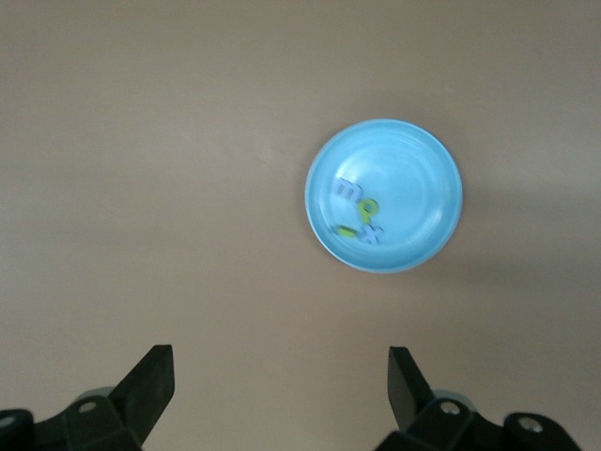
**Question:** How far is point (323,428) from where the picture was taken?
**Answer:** I'd say 22.2 in.

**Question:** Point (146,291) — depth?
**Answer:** The depth is 22.7 in.

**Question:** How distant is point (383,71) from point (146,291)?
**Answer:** Roughly 18.9 in in a straight line.

